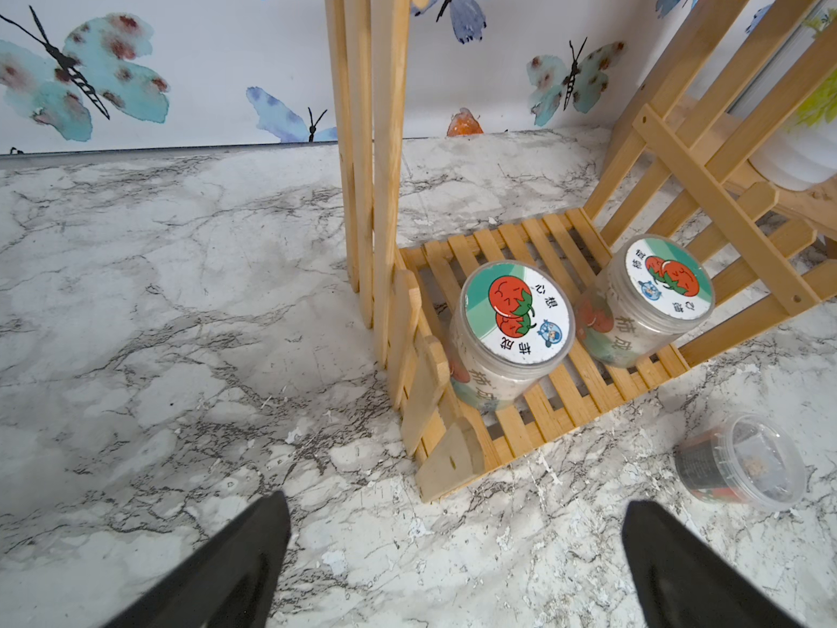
The z-distance from the camera to the jar near (649, 299) is 28 cm.
The true width of the jar near (649, 299) is 8 cm.
The distance from the camera to the small cup near (742, 462) is 29 cm.
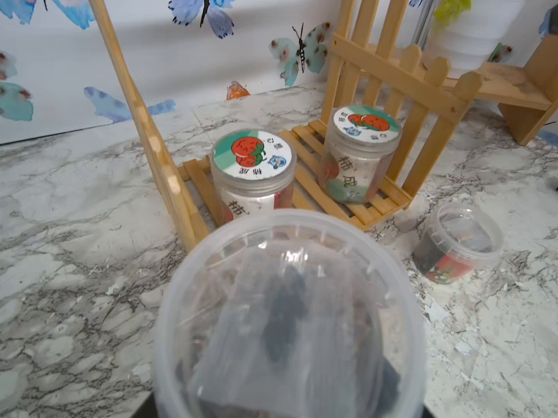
The z-distance from the camera to the white pot is 42 cm.
The distance from the camera to the jar near (364, 133) is 28 cm.
